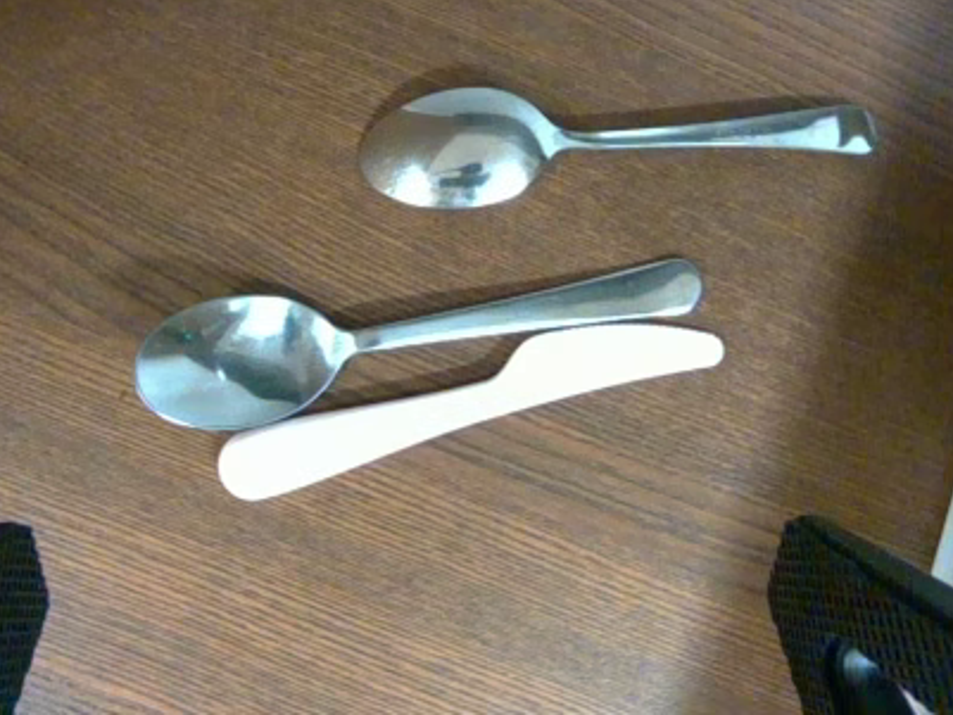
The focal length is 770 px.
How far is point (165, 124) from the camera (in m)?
0.261
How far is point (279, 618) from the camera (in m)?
0.244
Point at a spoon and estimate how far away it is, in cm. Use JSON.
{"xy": [455, 153], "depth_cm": 26.5}
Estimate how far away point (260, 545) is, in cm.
24.6
